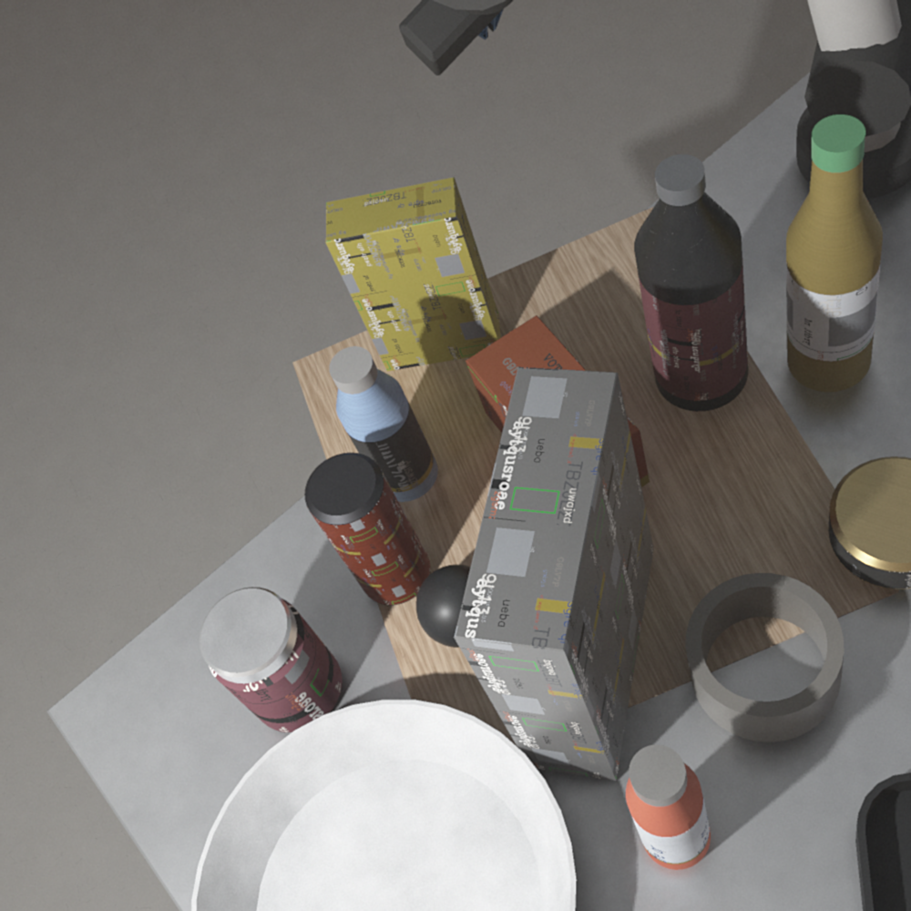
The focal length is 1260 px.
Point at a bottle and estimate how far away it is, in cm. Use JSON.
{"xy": [668, 807], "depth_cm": 67.8}
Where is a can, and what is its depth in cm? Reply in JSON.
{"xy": [367, 527], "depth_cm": 80.6}
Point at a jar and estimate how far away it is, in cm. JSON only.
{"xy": [270, 659], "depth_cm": 78.5}
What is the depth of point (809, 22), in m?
2.235
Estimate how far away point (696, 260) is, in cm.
79.3
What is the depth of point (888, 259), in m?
0.962
